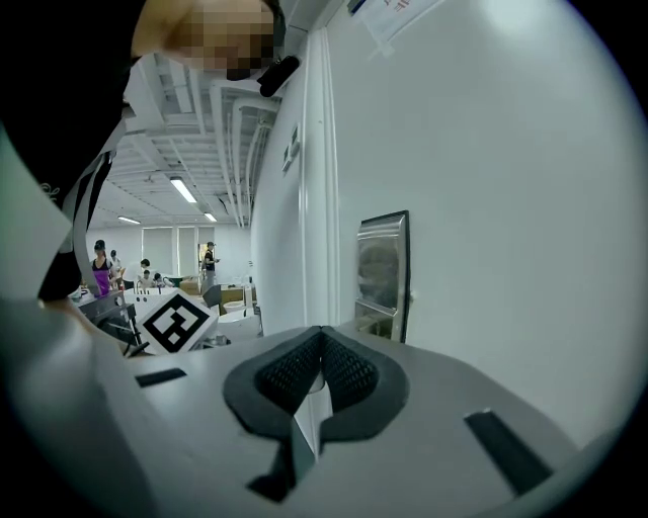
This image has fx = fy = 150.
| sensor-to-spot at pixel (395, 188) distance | 15.2 cm |
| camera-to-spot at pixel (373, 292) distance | 16.9 cm |
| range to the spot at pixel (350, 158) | 21.6 cm |
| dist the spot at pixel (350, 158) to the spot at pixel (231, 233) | 439.9 cm |
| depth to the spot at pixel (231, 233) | 379.0 cm |
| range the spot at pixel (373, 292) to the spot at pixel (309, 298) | 17.3 cm |
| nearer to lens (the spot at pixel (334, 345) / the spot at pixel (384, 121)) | the spot at pixel (334, 345) |
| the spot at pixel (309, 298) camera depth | 31.0 cm |
